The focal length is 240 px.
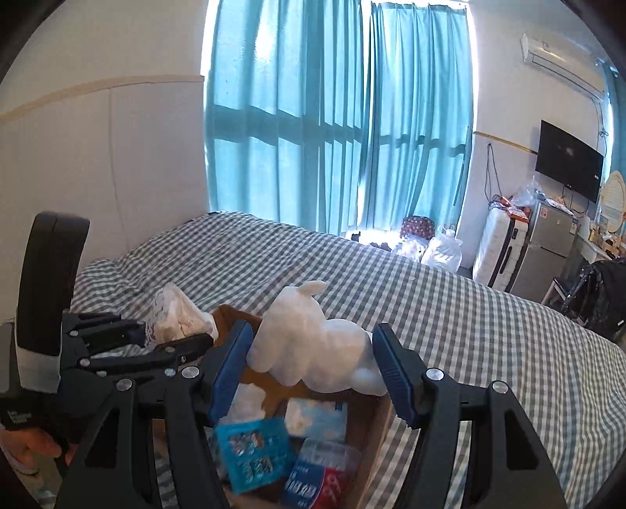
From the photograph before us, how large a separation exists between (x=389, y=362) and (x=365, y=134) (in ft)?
7.001

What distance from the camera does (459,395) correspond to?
57 mm

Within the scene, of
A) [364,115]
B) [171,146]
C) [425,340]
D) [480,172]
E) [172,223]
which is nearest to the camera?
[425,340]

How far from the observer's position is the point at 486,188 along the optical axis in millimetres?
1494

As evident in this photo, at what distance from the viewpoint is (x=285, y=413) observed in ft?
0.812

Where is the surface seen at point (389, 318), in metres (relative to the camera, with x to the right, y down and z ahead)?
(0.125, 0.091, 0.374)

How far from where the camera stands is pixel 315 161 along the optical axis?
1.292 m

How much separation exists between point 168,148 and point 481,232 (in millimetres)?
2129

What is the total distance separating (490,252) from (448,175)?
31.11 inches

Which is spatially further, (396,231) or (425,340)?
(396,231)

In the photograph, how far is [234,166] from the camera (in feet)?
2.985

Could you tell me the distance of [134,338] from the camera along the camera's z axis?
0.449 ft

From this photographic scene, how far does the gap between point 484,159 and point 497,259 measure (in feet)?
2.624

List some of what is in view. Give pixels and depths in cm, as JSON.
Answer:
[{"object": "white plush toy", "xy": [308, 336], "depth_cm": 10.1}]

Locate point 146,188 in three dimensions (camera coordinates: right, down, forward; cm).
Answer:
(-48.2, -21.4, 54.9)

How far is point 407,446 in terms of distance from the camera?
0.677 ft

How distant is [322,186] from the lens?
1425mm
